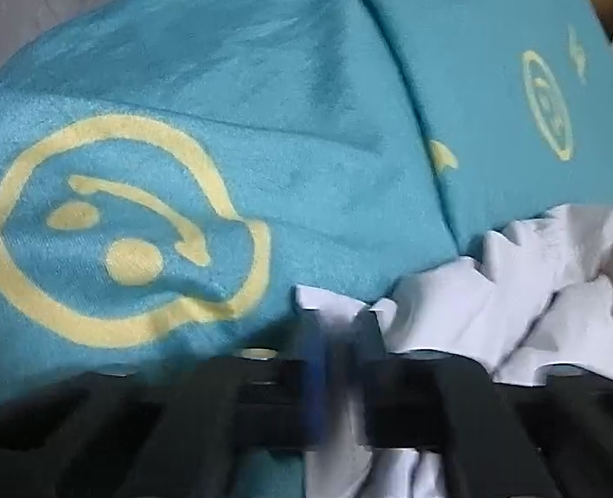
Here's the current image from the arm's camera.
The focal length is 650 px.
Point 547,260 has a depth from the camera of 28.3 centimetres.
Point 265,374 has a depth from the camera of 10.9 centimetres.
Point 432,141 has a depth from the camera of 26.0 centimetres.
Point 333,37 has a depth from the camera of 24.9 centimetres.
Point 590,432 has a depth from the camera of 7.6 centimetres.
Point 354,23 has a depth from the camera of 25.9 centimetres.
